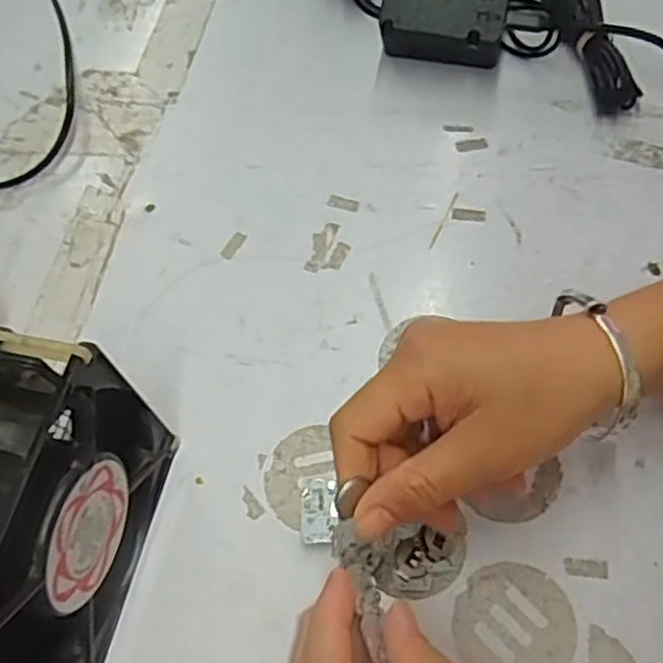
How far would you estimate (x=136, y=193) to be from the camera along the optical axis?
0.443 m

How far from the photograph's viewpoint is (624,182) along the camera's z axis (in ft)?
1.371

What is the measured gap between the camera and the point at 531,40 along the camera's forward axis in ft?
1.509

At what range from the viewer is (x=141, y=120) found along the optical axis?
18.63 inches

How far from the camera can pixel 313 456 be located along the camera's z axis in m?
0.353

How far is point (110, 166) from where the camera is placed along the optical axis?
457mm

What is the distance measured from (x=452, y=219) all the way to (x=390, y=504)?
0.664ft

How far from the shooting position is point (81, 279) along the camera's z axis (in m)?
0.418

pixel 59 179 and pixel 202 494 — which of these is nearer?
pixel 202 494

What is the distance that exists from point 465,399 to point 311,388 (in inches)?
4.88

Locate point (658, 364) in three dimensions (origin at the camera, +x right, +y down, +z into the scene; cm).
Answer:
(13.9, 1.5, 28.7)

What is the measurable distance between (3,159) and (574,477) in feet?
1.317

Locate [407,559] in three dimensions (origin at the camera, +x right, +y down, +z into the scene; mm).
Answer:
(36, 107, 320)

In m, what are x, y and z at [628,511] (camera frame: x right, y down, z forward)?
(0.144, 0.087, 0.326)

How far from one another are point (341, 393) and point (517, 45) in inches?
10.83

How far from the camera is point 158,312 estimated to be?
40.0 centimetres

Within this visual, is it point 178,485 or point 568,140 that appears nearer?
point 178,485

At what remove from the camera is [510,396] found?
263mm

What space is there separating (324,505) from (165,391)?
10.8cm

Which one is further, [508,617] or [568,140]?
[568,140]

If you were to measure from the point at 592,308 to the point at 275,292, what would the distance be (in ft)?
0.596

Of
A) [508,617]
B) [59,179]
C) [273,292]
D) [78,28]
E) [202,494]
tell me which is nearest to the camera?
[508,617]

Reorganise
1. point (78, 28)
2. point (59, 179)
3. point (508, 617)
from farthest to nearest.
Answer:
1. point (78, 28)
2. point (59, 179)
3. point (508, 617)
